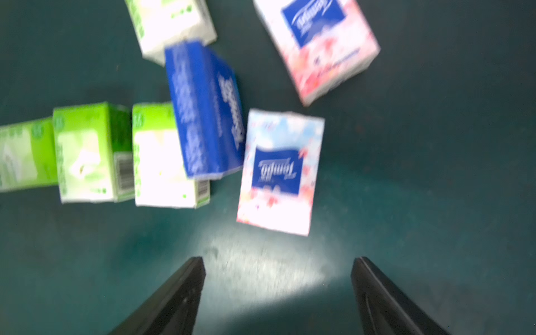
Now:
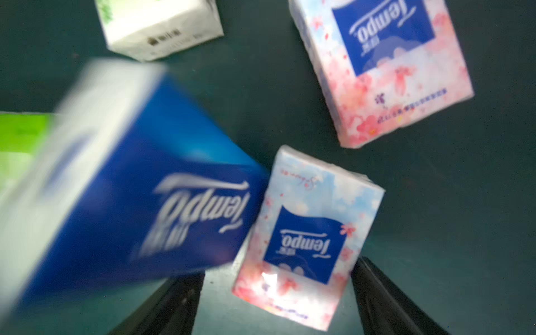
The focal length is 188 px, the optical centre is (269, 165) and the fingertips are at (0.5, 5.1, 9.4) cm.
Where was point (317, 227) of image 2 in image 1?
[282, 155]
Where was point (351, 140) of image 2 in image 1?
[303, 92]
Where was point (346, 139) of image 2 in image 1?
[300, 94]
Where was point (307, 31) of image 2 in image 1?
[268, 27]
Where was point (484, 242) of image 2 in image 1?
[423, 166]
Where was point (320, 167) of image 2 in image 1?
[277, 113]
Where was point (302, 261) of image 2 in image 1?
[277, 181]
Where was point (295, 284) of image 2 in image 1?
[276, 199]
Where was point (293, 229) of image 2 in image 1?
[267, 159]
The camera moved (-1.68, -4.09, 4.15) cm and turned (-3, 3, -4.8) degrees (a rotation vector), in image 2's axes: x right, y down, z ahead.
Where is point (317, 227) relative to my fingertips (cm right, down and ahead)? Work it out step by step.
Same point in image 1: (282, 155)
Lens distortion: small
Without the rotation = (282, 155) rotated by (3, -3, 4.8) degrees = (273, 146)
Disparity in y = 146 − 227 = -81 px
Pixels from centre = 146 − 165 = -19 px
Depth = (focal length × move down − pixels from centre × move ahead) ÷ disparity = (188 × (-4.09) − (-19) × 4.15) ÷ (-81) = (-768.92 − (-78.85)) ÷ (-81) = -690.07 ÷ (-81) = 8.5 cm
Right of the camera ≈ 2.2 cm
Down from the camera ≈ 2.6 cm
From the fingertips = (right, down, depth) − fingertips = (2.2, 2.6, 8.5) − (0.5, 5.1, 9.4) = (1.7, -2.5, -0.9) cm
Would closing now pinch that exact spot? no
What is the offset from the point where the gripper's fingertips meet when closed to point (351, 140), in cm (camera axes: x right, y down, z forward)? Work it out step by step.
Same point in image 1: (303, 92)
Lens distortion: small, but non-square pixels can throw off triangulation
Estimated depth ≈ 8.4 cm
Right of the camera = (x − centre x) × depth ÷ focal length = (351 − 269) × 8.4 ÷ 188 = 3.7 cm
Down from the camera = (y − centre y) × depth ÷ focal length = (140 − 165) × 8.4 ÷ 188 = -1.1 cm
From the fingertips = (right, down, depth) − fingertips = (3.7, -1.1, 8.4) − (0.5, 5.1, 9.4) = (3.2, -6.2, -1.0) cm
Would closing now pinch that exact spot? no
